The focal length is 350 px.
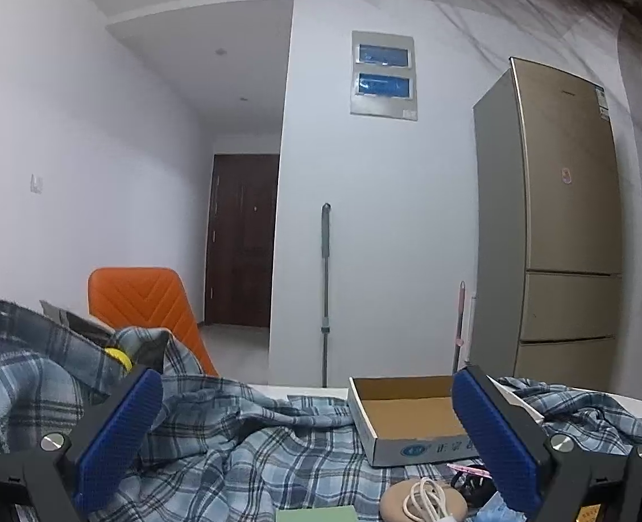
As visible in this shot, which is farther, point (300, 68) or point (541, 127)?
point (300, 68)

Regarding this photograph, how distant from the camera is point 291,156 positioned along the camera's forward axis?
1571 mm

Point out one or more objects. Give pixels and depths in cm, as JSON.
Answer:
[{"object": "orange chair", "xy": [143, 304], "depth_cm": 88.8}, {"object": "blue plaid shirt", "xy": [217, 457], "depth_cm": 29.7}, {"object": "tan disc", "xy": [427, 506], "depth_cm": 22.2}]

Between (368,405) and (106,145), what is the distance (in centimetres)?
234.7

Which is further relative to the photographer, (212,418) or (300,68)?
(300,68)

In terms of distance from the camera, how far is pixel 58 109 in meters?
1.40

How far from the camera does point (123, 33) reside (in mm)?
1754

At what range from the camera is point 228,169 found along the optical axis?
421.5cm

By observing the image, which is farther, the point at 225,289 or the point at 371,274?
the point at 225,289

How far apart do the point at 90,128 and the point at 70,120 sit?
0.22m

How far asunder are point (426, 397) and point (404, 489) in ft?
0.89

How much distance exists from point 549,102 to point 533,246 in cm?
57.8

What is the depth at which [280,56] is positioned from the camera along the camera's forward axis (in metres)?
2.33

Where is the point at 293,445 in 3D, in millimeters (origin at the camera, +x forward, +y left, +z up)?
(381, 32, -223)

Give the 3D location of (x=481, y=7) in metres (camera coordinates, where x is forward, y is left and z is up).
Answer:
(1.506, -0.968, 1.499)

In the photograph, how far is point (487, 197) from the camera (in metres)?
1.43

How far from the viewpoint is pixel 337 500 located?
0.906ft

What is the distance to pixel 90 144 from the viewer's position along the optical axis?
70.25 inches
